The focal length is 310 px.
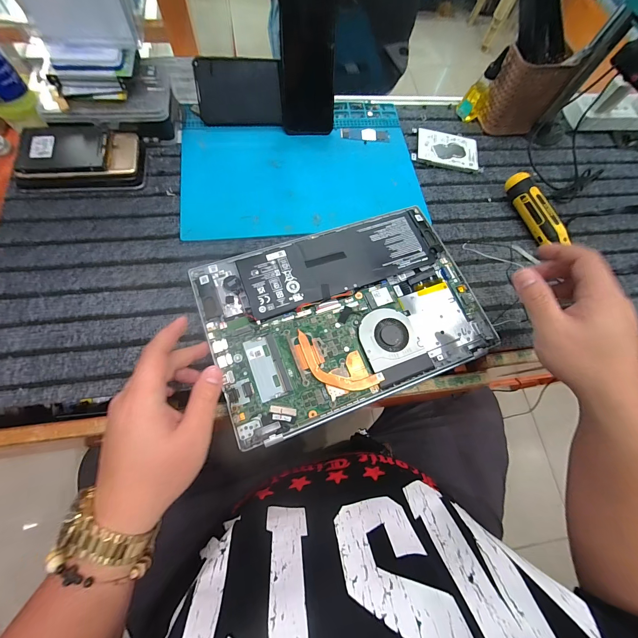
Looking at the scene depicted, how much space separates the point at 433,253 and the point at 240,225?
0.26 meters

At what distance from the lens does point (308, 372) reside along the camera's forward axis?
34.1cm

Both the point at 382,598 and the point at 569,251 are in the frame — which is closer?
the point at 382,598

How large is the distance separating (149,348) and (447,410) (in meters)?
0.48

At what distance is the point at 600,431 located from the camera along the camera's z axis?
266 mm

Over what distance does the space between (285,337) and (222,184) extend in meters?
0.24

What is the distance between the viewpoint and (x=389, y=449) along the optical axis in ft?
1.70

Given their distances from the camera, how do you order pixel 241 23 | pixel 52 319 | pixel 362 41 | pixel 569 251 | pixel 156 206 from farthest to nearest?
pixel 241 23, pixel 362 41, pixel 156 206, pixel 52 319, pixel 569 251

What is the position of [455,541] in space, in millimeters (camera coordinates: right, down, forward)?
(128, 209, 287)

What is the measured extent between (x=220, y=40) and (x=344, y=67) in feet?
3.20

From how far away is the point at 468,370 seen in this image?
39.5 cm

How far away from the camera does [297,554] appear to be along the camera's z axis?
0.29m

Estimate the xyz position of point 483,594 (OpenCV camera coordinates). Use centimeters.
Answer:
(12.9, 21.6, 24.0)

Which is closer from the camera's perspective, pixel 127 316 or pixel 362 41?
pixel 127 316

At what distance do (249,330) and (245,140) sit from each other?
307mm

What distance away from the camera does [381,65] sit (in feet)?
1.81

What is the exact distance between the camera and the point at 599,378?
0.26 m

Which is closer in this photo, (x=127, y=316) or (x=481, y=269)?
(x=127, y=316)

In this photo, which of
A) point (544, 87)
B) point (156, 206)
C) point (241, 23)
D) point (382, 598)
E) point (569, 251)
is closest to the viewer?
point (382, 598)

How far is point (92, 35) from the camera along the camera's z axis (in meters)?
0.35

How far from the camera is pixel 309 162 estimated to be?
0.45 meters

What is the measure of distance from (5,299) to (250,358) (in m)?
0.29

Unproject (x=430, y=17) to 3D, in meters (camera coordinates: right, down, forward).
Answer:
(0.727, -1.967, 1.991)
